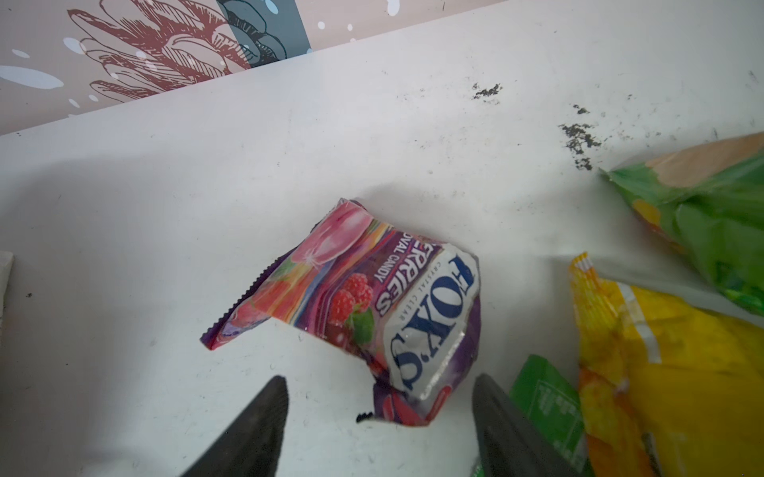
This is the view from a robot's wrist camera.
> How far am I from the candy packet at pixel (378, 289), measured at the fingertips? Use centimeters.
It measures 3.4 centimeters.
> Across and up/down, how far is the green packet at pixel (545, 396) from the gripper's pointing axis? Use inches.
Move the gripper 3.1 inches to the right and 1.4 inches down.
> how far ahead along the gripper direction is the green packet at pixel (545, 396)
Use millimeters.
Approx. 22 millimeters.
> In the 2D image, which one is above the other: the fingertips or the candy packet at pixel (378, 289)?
In the 2D image, the candy packet at pixel (378, 289) is above the fingertips.
